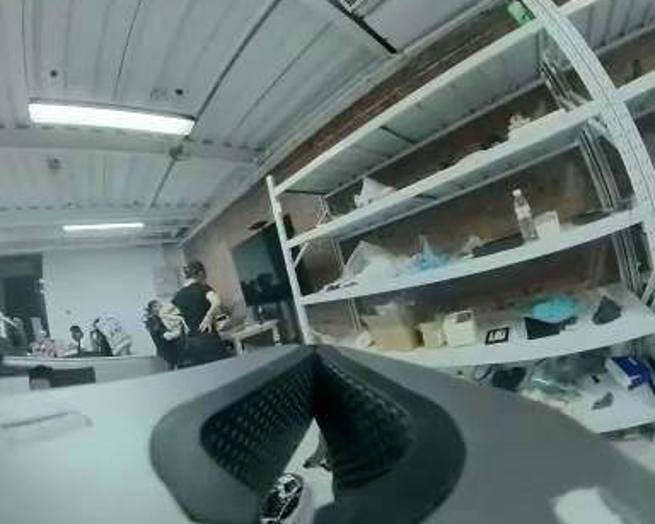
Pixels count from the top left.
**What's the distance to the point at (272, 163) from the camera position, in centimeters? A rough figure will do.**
261

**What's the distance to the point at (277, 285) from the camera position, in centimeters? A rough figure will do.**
232

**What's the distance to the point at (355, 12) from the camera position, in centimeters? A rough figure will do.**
110

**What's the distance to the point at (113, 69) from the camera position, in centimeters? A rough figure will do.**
113

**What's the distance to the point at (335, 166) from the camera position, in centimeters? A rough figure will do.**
165

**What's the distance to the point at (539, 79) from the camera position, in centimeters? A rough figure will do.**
97

